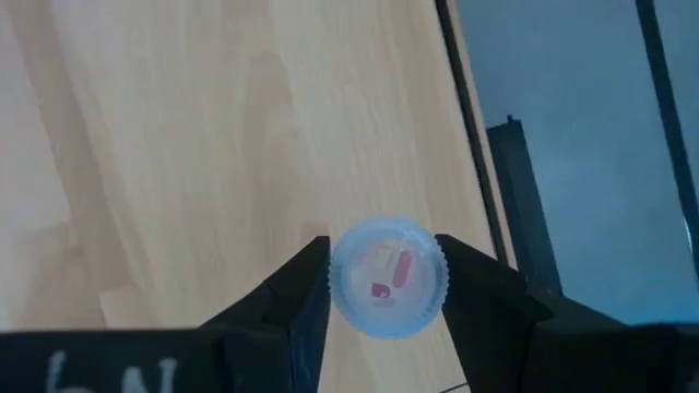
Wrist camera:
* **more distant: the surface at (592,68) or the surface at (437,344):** surface at (592,68)
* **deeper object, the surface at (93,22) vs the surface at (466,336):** surface at (93,22)
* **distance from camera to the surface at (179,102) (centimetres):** 18.2
